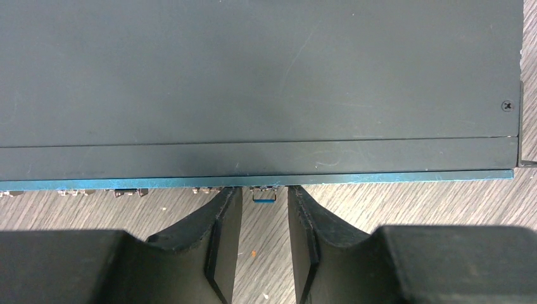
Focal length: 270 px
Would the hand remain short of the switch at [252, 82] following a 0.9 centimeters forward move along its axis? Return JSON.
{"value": true}
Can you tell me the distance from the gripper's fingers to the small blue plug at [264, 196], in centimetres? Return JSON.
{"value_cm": 2.0}
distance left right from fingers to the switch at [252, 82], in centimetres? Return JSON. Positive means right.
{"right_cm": -0.5}
